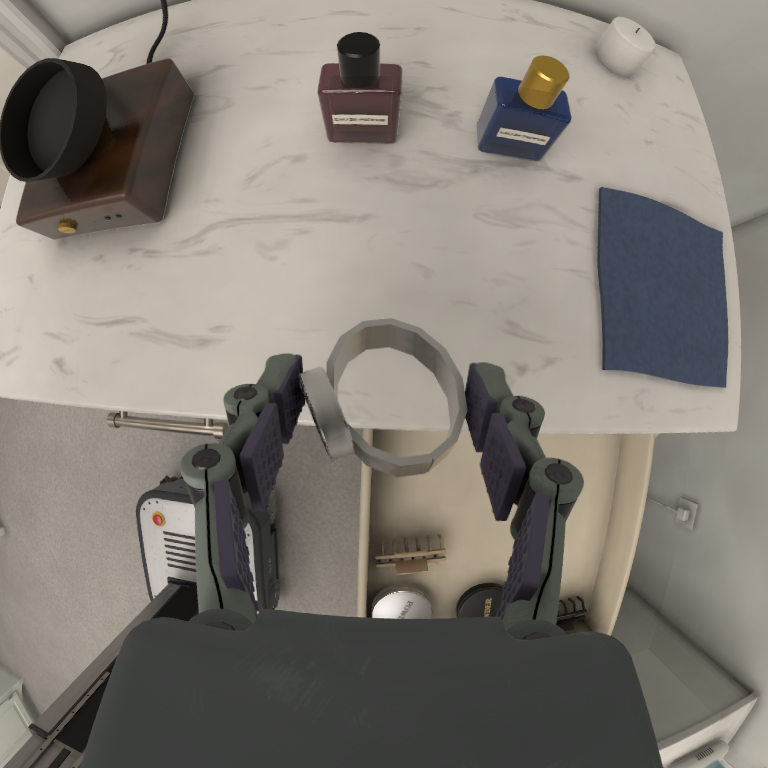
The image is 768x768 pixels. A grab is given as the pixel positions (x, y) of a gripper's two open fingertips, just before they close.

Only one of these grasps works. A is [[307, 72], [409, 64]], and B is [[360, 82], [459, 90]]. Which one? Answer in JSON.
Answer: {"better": "A", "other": "finger_hits_object"}

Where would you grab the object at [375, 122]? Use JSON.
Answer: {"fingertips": [[311, 77], [408, 75]]}

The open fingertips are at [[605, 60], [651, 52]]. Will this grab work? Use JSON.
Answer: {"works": true}

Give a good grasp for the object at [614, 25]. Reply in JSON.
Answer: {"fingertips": [[595, 28], [650, 71]]}

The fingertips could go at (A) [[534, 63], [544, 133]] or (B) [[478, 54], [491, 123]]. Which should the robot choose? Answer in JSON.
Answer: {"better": "A", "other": "misses"}

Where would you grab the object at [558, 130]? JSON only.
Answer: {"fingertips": [[496, 63], [582, 118]]}

